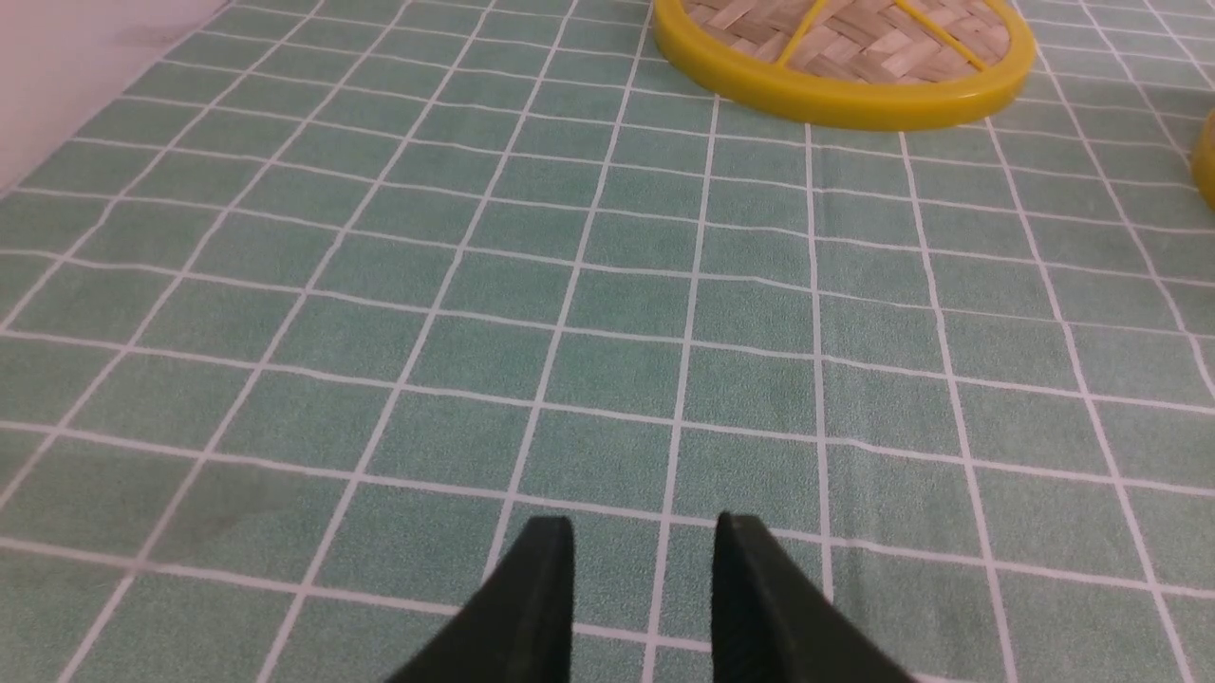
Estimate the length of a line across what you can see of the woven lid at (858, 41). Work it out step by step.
Physical size ≈ 16.4 cm
Endpoints: (721, 41), (1008, 41)
Size in the image = 1008 - 721 = 287 px
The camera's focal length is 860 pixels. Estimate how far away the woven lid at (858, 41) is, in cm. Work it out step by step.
Distance from the camera = focal length × physical size / size in the image = 860 × 16.4 / 287 = 49.1 cm
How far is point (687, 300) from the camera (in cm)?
33.2
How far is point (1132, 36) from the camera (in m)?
0.544
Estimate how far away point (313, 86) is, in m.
0.440
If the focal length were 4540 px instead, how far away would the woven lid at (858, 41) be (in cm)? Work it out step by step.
Distance from the camera = focal length × physical size / size in the image = 4540 × 16.4 / 287 = 259.4 cm
